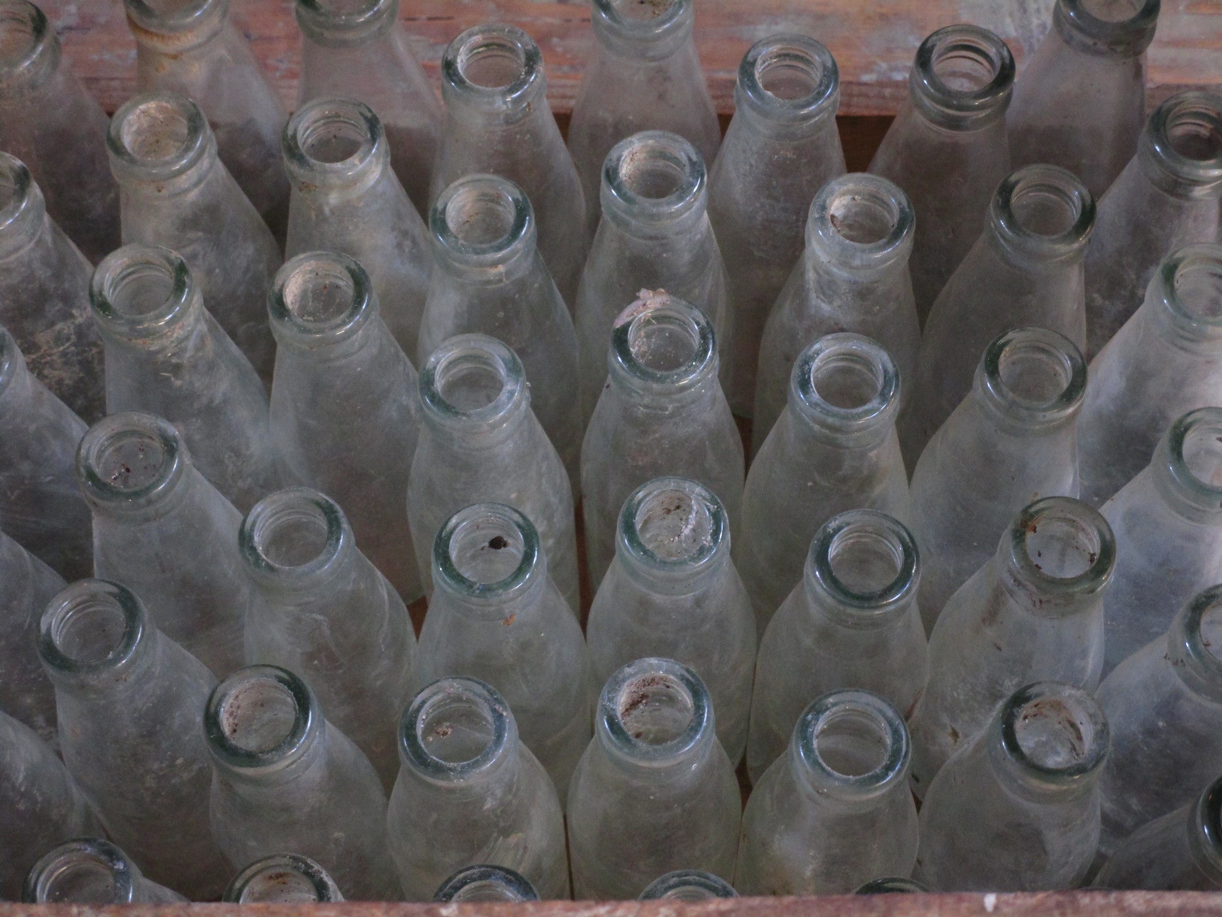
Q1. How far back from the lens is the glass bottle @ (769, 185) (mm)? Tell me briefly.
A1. Approximately 790 mm.

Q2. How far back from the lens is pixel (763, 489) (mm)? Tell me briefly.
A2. Approximately 748 mm.

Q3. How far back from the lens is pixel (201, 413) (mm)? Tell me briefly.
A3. Approximately 757 mm.

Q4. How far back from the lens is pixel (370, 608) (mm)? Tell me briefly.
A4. Approximately 714 mm.

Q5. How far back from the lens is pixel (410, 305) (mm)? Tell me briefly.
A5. Approximately 803 mm.

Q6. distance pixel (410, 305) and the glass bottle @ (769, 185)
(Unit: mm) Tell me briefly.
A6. About 148 mm.

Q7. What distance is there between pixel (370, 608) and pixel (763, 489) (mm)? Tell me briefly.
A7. About 150 mm, straight-line.

